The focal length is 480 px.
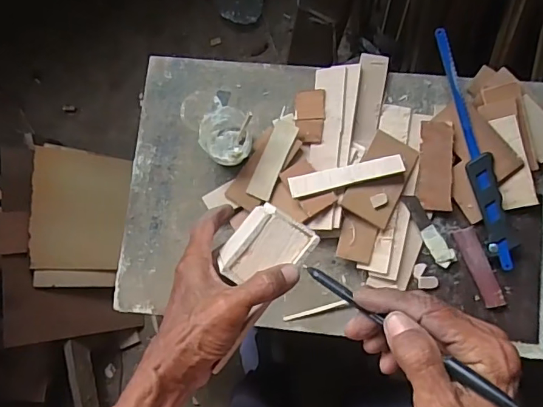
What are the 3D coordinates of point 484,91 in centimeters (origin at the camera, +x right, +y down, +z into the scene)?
(26.4, -13.9, 59.8)

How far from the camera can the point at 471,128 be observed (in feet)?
1.933

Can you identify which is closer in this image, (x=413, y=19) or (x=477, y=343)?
(x=477, y=343)

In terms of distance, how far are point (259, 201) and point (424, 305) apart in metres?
0.342

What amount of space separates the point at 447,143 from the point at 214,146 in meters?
0.294

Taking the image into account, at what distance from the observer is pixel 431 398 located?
264mm

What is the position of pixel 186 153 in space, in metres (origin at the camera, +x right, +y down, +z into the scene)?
(-0.113, -0.067, 0.641)

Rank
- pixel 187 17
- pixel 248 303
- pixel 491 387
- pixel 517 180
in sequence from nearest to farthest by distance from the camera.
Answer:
pixel 491 387 → pixel 248 303 → pixel 517 180 → pixel 187 17

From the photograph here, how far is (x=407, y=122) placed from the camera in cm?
61.6

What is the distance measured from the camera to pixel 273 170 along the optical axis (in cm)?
60.9

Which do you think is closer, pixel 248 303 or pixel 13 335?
pixel 248 303

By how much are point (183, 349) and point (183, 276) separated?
57 millimetres

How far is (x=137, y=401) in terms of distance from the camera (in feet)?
1.032

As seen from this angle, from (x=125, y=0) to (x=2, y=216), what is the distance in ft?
2.196

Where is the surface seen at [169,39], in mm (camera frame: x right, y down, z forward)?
(-267, -429, 1265)

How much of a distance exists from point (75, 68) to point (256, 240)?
1.119 metres

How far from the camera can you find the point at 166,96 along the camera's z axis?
2.141 ft

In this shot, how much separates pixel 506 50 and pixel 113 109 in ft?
3.037

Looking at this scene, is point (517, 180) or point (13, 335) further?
point (13, 335)

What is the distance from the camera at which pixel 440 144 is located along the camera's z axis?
0.593 m

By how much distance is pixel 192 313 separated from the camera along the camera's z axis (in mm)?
333

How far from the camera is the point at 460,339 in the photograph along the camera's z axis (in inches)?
10.98

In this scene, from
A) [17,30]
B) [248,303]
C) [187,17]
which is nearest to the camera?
[248,303]
